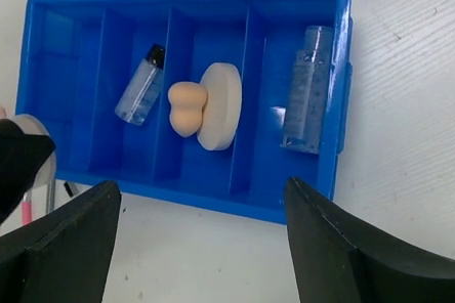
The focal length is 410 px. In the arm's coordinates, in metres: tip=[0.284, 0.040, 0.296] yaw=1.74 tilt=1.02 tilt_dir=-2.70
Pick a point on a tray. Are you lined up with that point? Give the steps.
Tray: pixel (194, 198)
Going straight down, the gripper lands at: (325, 173)
Gap right in the picture ≈ -0.102 m
Gap up in the picture ≈ -0.019 m
Picture right, in the arm's axes = (cos(yaw), sin(yaw)) = (cos(1.74), sin(1.74)) = (-0.168, 0.986)
Picture up, in the arm's axes = (-sin(yaw), cos(yaw)) = (-0.986, -0.168)
Move = gap right × picture right + gap up × picture up = -0.102 × (-0.168, 0.986) + (-0.019) × (-0.986, -0.168) = (0.036, -0.097) m
Target = tip + move = (0.284, 0.040) + (0.036, -0.097) = (0.320, -0.057) m
Length of the move = √(0.036² + (-0.097)²) = 0.103 m
Lined up (within 0.02 m)? 0.103 ≥ 0.02, so no
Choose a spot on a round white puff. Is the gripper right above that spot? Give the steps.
Round white puff: pixel (223, 102)
Going straight down, the gripper lands at: (325, 173)
Gap right in the picture ≈ -0.078 m
Gap up in the picture ≈ 0.066 m
Picture right, in the arm's axes = (cos(yaw), sin(yaw)) = (cos(1.74), sin(1.74)) = (-0.168, 0.986)
Picture up, in the arm's axes = (-sin(yaw), cos(yaw)) = (-0.986, -0.168)
Move = gap right × picture right + gap up × picture up = -0.078 × (-0.168, 0.986) + 0.066 × (-0.986, -0.168) = (-0.052, -0.088) m
Target = tip + move = (0.284, 0.040) + (-0.052, -0.088) = (0.232, -0.048) m
Length of the move = √((-0.052)² + (-0.088)²) = 0.102 m
Lined up (within 0.02 m)? 0.102 ≥ 0.02, so no
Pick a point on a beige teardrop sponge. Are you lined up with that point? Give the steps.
Beige teardrop sponge: pixel (188, 109)
Going straight down, the gripper lands at: (325, 173)
Gap right in the picture ≈ -0.123 m
Gap up in the picture ≈ 0.066 m
Picture right, in the arm's axes = (cos(yaw), sin(yaw)) = (cos(1.74), sin(1.74)) = (-0.168, 0.986)
Picture up, in the arm's axes = (-sin(yaw), cos(yaw)) = (-0.986, -0.168)
Move = gap right × picture right + gap up × picture up = -0.123 × (-0.168, 0.986) + 0.066 × (-0.986, -0.168) = (-0.044, -0.132) m
Target = tip + move = (0.284, 0.040) + (-0.044, -0.132) = (0.240, -0.092) m
Length of the move = √((-0.044)² + (-0.132)²) = 0.139 m
Lined up (within 0.02 m)? 0.139 ≥ 0.02, so no
